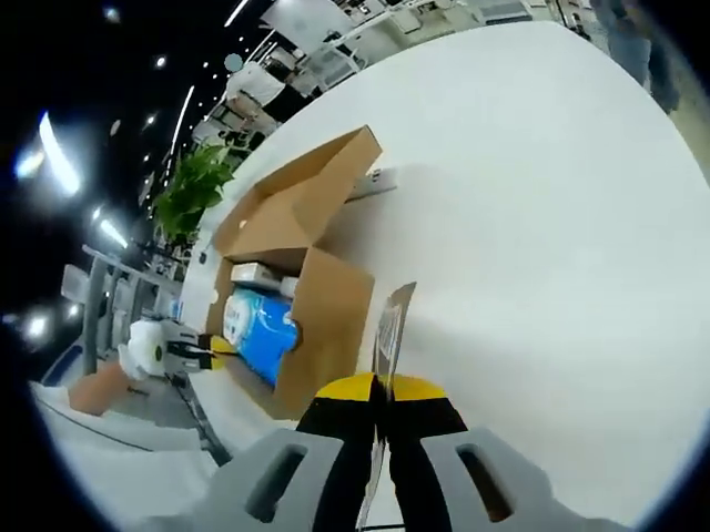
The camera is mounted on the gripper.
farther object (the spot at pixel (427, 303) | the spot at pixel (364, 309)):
spot at pixel (364, 309)
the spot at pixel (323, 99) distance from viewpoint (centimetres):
67.0
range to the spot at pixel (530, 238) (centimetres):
16.6
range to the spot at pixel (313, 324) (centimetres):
19.8
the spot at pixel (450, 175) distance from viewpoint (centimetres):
23.7
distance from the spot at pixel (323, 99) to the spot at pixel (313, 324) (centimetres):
82.8
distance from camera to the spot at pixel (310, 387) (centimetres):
19.2
